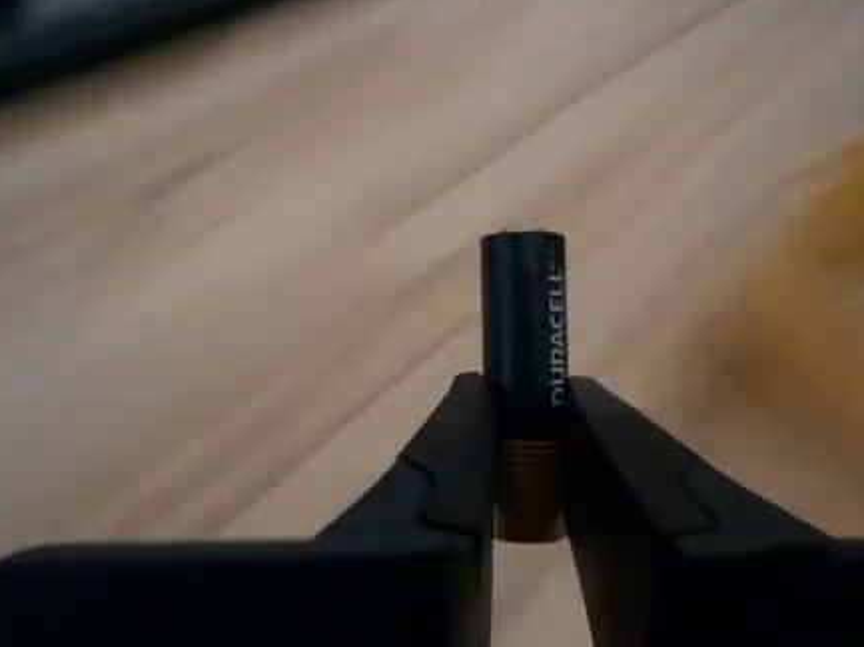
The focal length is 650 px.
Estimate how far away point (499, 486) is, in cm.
9.4
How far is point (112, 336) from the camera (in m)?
0.193
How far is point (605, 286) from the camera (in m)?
0.239
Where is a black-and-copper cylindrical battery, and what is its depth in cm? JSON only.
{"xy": [523, 256], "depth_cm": 10.2}
